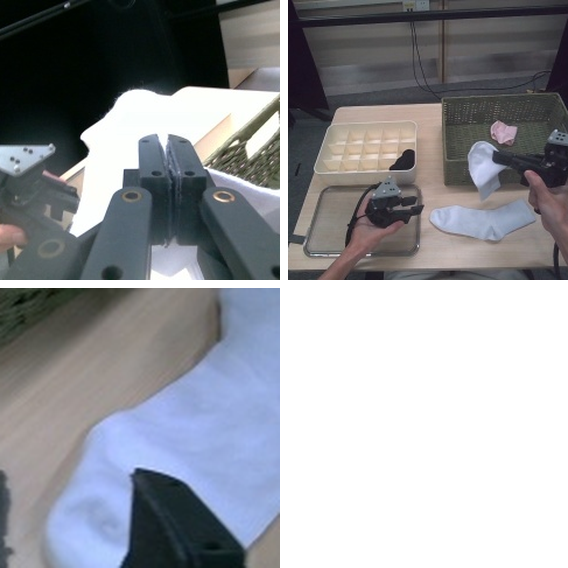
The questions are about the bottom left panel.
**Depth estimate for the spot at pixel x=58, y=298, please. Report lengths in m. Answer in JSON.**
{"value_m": 0.277}

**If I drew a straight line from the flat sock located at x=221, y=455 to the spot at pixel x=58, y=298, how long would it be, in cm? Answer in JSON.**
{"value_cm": 12.2}

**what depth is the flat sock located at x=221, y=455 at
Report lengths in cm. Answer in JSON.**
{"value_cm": 24.2}

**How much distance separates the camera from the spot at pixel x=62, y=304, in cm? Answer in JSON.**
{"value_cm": 28.6}

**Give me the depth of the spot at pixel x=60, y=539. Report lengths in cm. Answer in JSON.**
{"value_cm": 17.5}

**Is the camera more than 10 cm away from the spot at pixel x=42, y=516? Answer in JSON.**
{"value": true}

